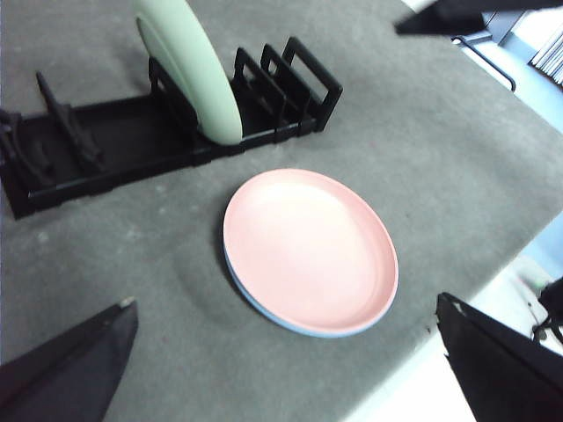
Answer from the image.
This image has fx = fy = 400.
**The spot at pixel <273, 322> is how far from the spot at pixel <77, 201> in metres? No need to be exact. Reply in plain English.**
The distance from the spot at pixel <77, 201> to the spot at pixel <273, 322> is 0.23 m.

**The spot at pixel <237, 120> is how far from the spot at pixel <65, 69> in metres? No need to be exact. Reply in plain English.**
The distance from the spot at pixel <65, 69> to the spot at pixel <237, 120> is 0.27 m.

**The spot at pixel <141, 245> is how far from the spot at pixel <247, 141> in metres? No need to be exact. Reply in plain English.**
The distance from the spot at pixel <247, 141> to the spot at pixel <141, 245> is 0.19 m.

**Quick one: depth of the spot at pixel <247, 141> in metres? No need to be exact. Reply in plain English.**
The range from the camera to the spot at pixel <247, 141> is 0.51 m.

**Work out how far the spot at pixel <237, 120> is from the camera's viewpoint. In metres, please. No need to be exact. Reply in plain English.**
The distance between the lens and the spot at pixel <237, 120> is 0.40 m.

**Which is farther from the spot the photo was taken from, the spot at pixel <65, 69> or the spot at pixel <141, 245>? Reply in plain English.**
From the camera's viewpoint, the farther of the spot at pixel <65, 69> and the spot at pixel <141, 245> is the spot at pixel <65, 69>.

